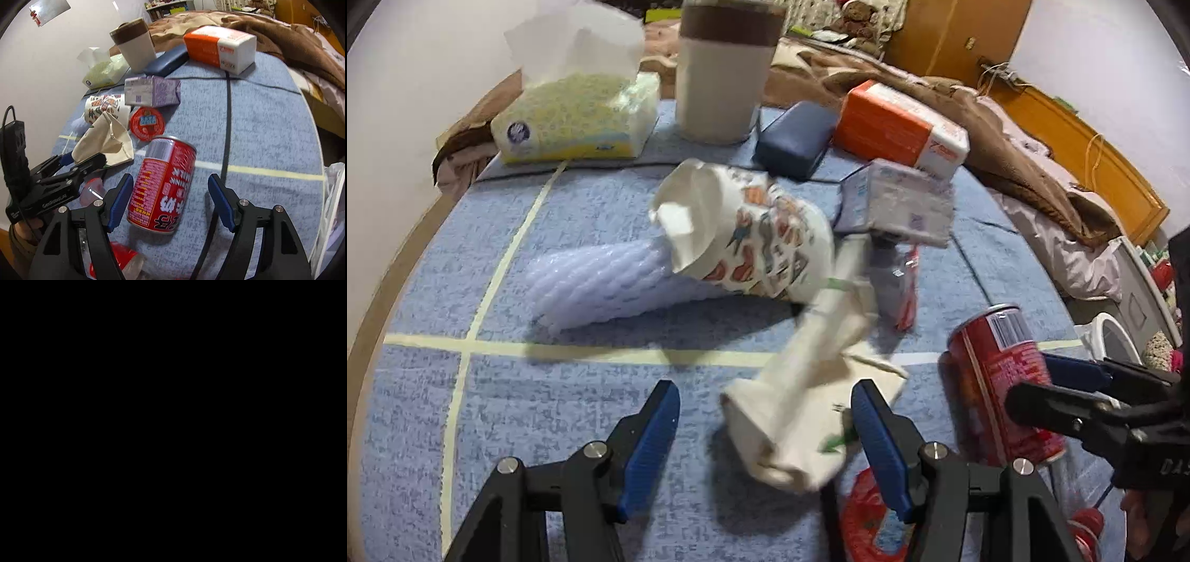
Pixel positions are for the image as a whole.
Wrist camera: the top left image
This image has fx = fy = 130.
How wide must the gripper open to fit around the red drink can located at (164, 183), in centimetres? roughly 4.9 centimetres
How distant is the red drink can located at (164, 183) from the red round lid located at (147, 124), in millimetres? roughly 88 millimetres
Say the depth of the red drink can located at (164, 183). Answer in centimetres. roughly 10.4 centimetres
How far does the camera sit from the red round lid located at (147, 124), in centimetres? roughly 16.8 centimetres
